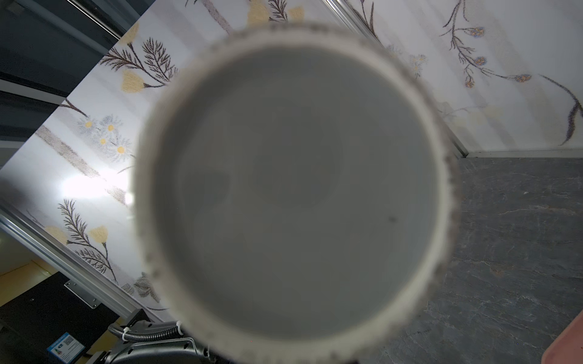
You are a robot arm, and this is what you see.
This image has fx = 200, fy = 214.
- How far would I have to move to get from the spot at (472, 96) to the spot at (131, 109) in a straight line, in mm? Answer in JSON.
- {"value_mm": 918}
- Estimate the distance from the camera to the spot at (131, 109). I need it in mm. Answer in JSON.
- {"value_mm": 577}
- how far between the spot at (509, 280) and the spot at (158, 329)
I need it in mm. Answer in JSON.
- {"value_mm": 573}
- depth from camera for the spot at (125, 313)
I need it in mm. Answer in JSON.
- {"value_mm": 592}
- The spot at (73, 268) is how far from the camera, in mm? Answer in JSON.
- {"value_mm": 564}
